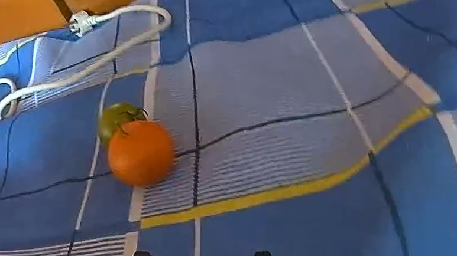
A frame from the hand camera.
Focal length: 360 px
Which side should I shove the green fruit seen at x=119, y=113 from, left or right, so it slides out of the frame across the closer side edge? Format: JSON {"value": "right"}
Does dragging the green fruit seen at x=119, y=113 rightward take it away from the middle of the image? Format: JSON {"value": "no"}
